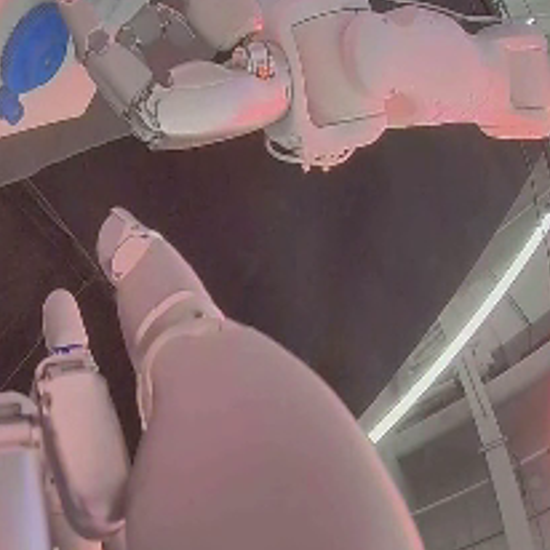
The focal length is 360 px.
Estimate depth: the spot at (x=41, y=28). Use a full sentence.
The spot at (x=41, y=28) has a depth from the camera of 19.6 cm.
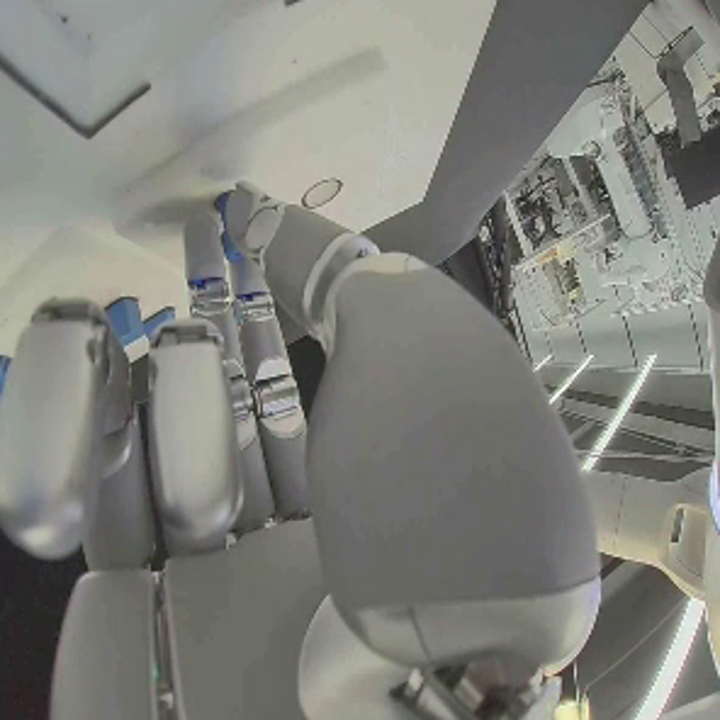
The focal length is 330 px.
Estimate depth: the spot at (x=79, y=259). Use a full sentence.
The spot at (x=79, y=259) has a depth from the camera of 9.9 cm.
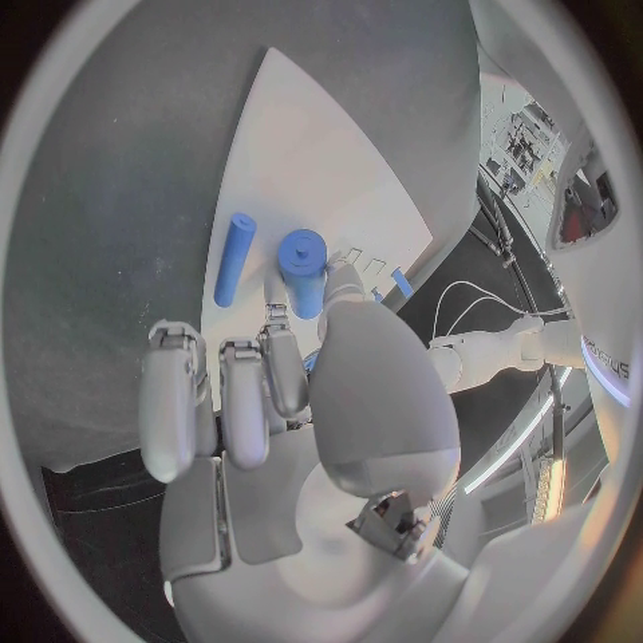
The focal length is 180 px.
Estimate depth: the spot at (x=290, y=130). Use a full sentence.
The spot at (x=290, y=130) has a depth from the camera of 7.1 cm.
